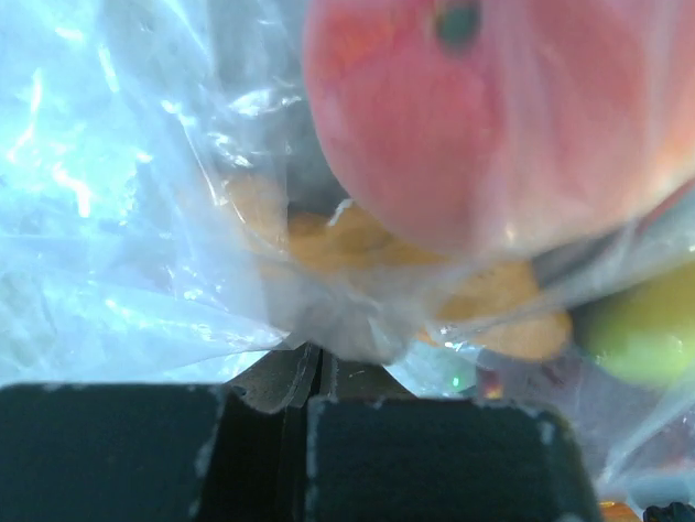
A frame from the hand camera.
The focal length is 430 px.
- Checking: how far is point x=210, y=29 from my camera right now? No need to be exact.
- Estimated at 12 cm.
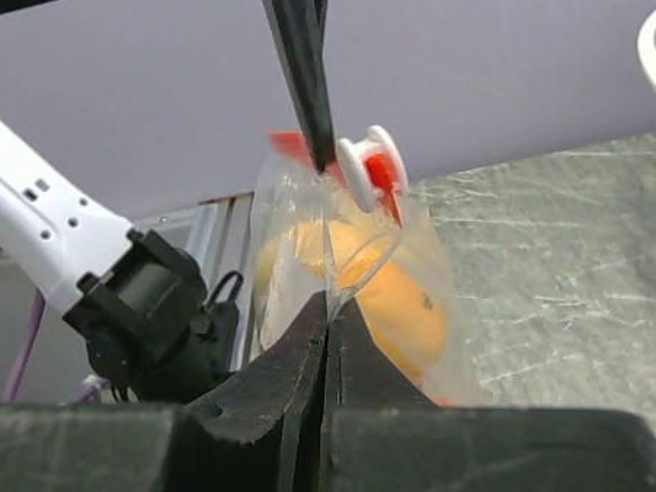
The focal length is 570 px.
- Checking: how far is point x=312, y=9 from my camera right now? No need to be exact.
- Estimated at 12 cm.
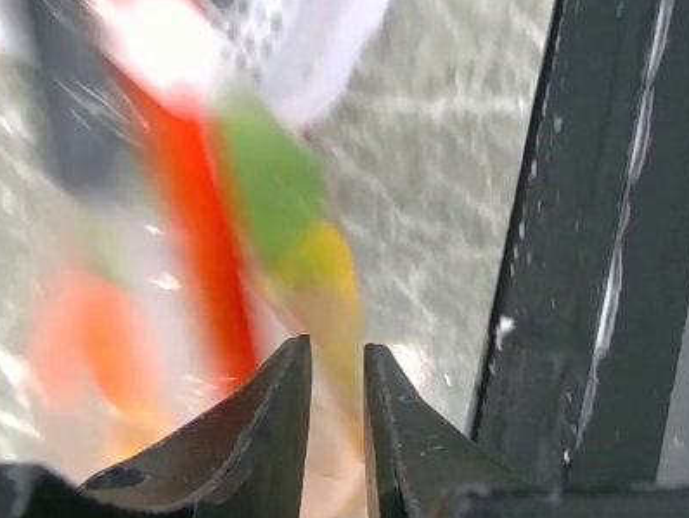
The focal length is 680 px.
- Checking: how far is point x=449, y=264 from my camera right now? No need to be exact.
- Estimated at 40 cm.
